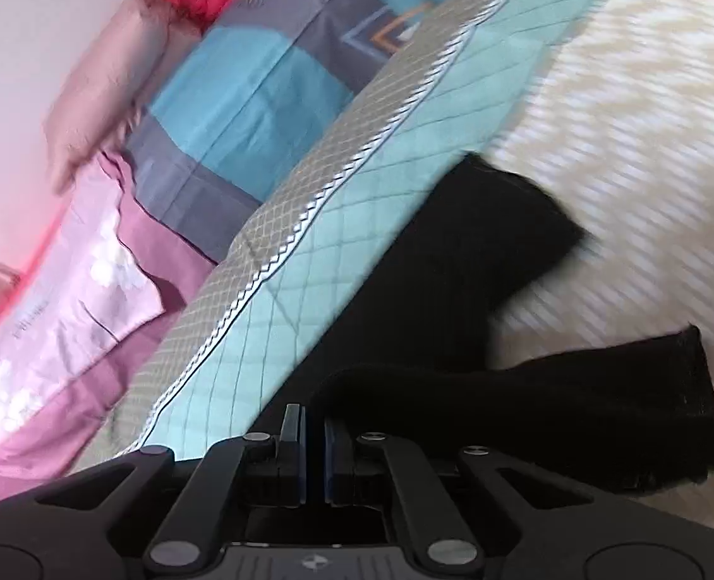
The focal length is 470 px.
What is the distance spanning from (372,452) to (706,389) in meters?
0.130

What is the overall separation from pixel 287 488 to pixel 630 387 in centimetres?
12.6

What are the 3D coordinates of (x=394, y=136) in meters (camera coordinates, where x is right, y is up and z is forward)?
(0.026, 0.102, 0.305)

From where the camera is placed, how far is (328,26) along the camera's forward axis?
2.202ft

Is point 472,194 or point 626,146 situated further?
point 472,194

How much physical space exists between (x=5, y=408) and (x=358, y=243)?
3.210 feet

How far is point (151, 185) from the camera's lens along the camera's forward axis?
721 millimetres

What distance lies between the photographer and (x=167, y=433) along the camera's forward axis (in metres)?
0.336

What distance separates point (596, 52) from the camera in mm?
222

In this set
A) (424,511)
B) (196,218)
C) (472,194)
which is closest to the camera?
(424,511)

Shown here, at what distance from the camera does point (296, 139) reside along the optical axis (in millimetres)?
740

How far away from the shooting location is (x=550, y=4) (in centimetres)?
25.6

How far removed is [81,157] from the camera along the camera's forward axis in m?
0.892

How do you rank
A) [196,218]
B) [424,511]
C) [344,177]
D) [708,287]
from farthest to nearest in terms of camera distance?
[196,218] > [344,177] > [708,287] > [424,511]

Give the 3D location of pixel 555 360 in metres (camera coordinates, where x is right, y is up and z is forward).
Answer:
(0.082, -0.028, 0.181)

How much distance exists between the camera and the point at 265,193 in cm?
76.7

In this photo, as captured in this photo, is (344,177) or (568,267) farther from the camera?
(344,177)

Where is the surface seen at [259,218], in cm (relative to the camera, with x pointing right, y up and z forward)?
(-7.8, 5.8, 37.5)

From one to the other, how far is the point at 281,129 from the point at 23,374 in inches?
28.82

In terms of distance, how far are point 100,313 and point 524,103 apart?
0.763 meters

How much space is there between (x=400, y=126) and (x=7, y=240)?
139.1 centimetres

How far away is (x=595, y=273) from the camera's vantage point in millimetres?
191

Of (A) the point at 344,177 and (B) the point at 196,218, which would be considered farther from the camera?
(B) the point at 196,218
